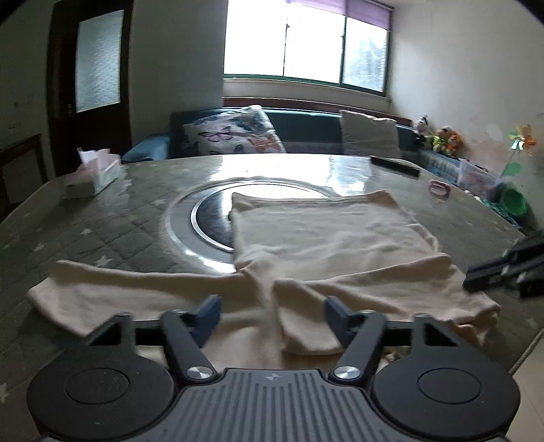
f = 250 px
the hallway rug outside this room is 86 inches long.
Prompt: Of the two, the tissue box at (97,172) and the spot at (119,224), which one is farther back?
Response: That would be the tissue box.

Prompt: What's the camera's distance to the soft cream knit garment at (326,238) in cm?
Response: The soft cream knit garment at (326,238) sits about 32.8 centimetres away.

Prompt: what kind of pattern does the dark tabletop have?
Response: a quilted-looking pattern

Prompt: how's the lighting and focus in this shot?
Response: bright daylight comes in from the window, and the gripper up close is blurry.

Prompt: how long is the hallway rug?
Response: 86 inches

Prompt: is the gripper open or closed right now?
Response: open

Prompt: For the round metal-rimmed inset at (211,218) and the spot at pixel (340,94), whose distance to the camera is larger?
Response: The spot at pixel (340,94) is farther.

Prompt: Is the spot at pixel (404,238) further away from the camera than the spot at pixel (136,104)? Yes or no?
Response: no

